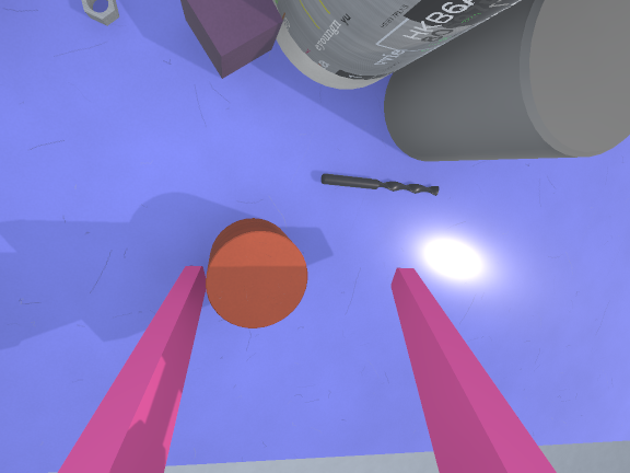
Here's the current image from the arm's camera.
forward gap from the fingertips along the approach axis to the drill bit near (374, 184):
3.4 cm
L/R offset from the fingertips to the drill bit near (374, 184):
3.5 cm to the right
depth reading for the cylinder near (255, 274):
10.2 cm
